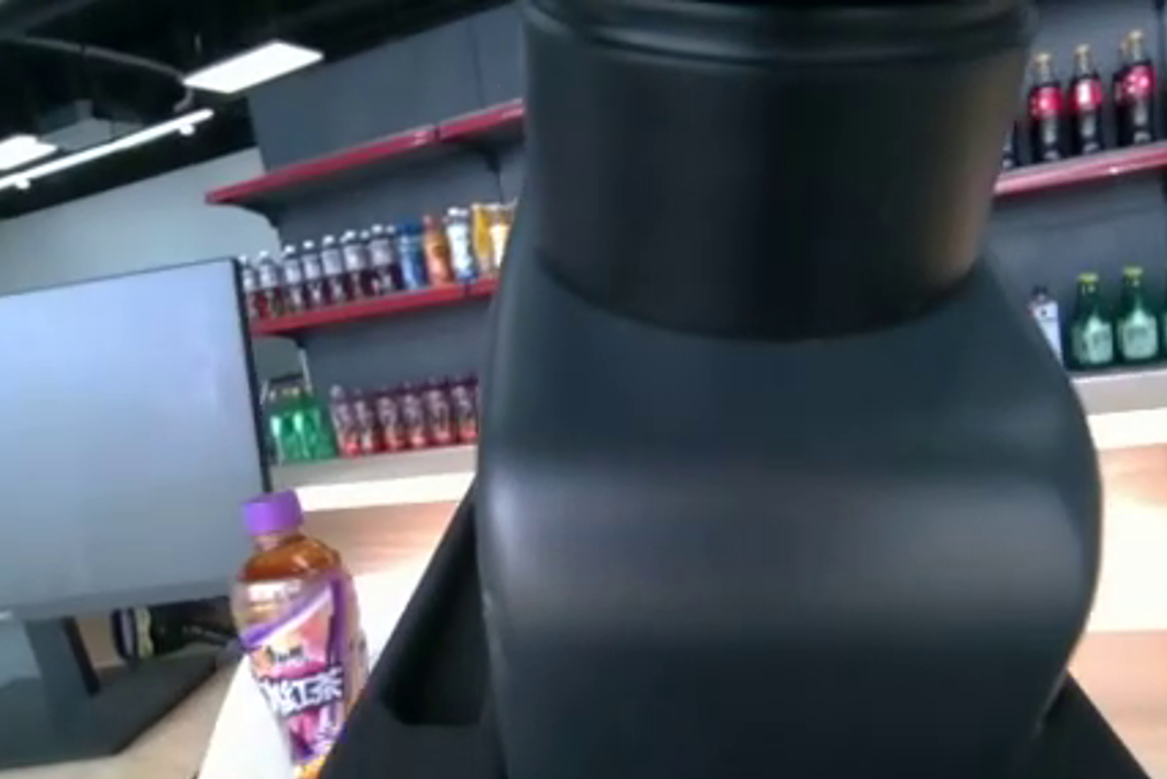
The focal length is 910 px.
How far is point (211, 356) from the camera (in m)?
0.746
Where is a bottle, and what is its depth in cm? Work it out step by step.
Location: (293, 599)
Endpoints: (247, 659), (361, 630)
Size in the image = √((361 - 247)² + (659 - 630)²) = 118 px
Real size ≈ 6.1 cm
Distance from the camera = focal length · real size / size in the image = 910 · 6.1 / 118 = 47.0 cm
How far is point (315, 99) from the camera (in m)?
2.447
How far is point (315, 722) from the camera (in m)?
0.496
